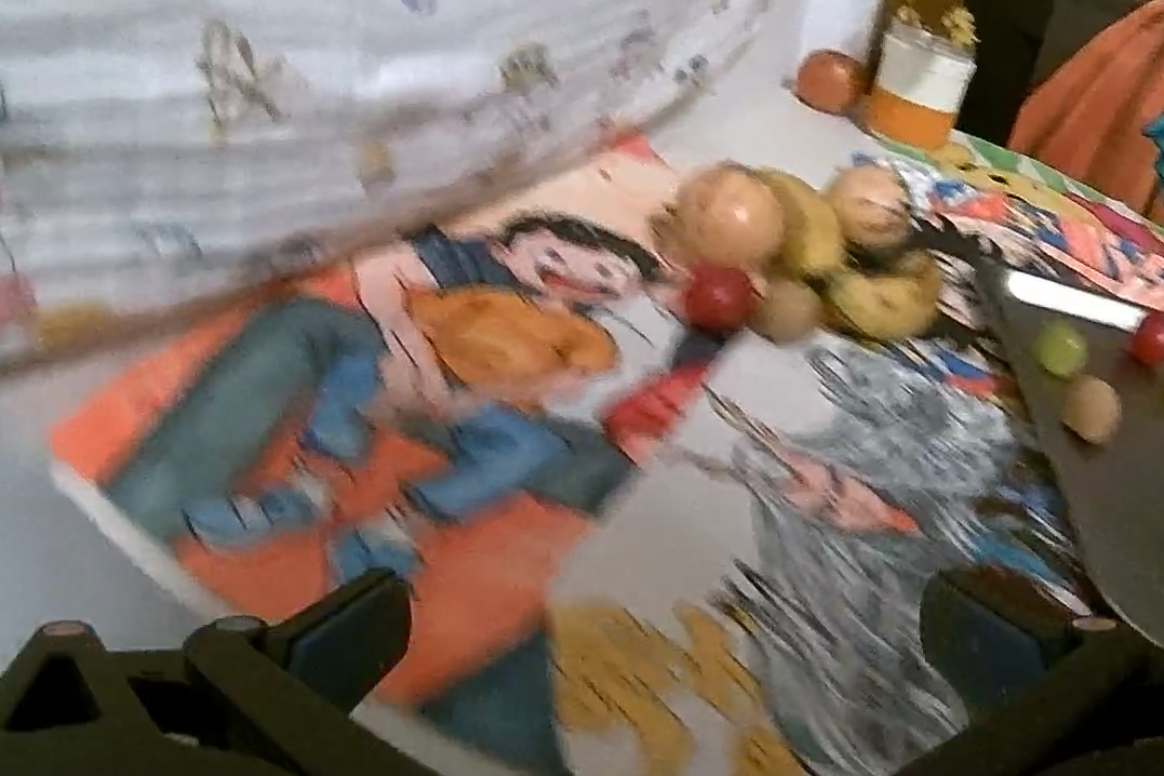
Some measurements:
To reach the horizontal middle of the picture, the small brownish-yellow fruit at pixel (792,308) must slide left.
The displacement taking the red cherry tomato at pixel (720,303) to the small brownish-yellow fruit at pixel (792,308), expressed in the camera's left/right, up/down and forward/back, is 1.2 in to the right, 0.1 in down and 0.0 in forward.
